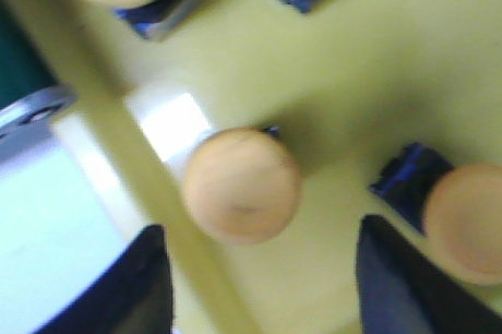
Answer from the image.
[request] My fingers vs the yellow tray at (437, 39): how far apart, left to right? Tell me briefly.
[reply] Probably 78 millimeters to the right.
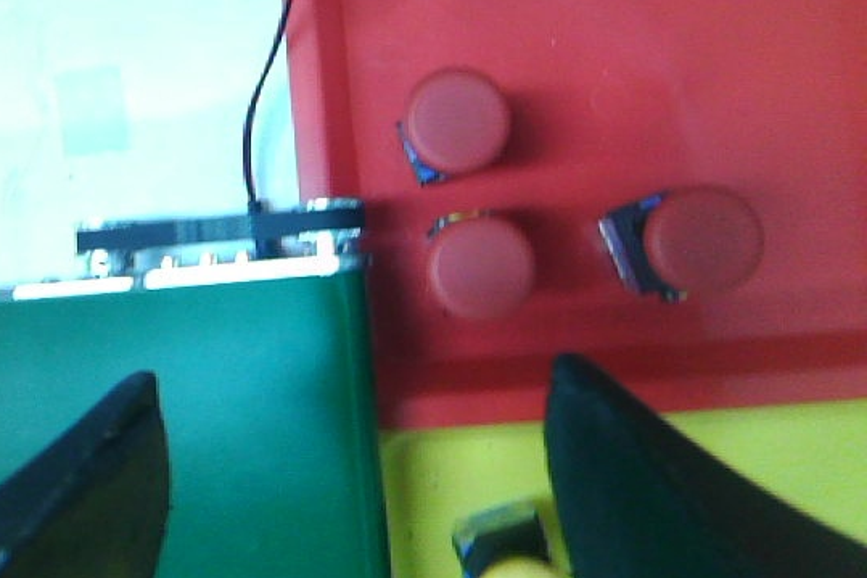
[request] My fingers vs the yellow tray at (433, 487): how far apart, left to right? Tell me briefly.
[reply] Probably 33 millimeters to the right.
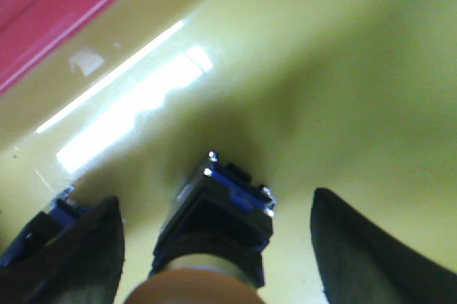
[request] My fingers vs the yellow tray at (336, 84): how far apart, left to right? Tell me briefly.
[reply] Probably 44 millimeters to the right.
